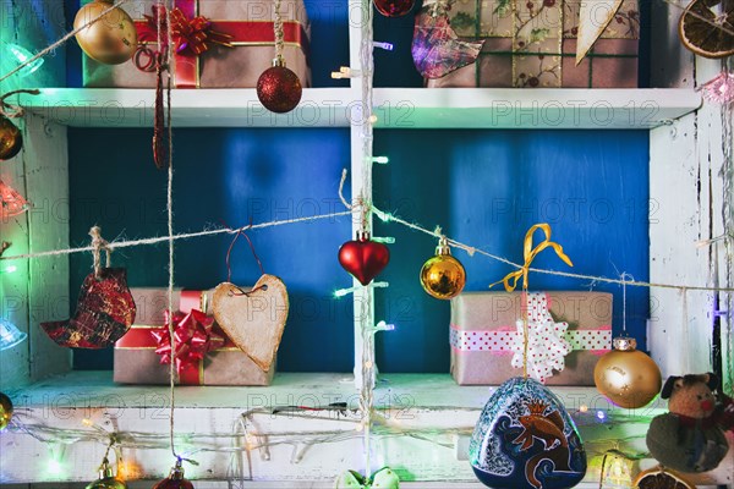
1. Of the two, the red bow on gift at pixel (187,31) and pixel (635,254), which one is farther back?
It would be pixel (635,254).
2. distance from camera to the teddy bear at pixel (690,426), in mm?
The camera is 727 millimetres from the teddy bear at pixel (690,426).
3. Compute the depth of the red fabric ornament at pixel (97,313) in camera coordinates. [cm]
Approximately 83.3 centimetres.
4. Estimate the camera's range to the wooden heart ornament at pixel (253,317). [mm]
That's 874 millimetres.
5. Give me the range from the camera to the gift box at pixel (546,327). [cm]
Its depth is about 90.9 centimetres.
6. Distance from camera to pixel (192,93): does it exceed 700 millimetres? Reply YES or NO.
YES
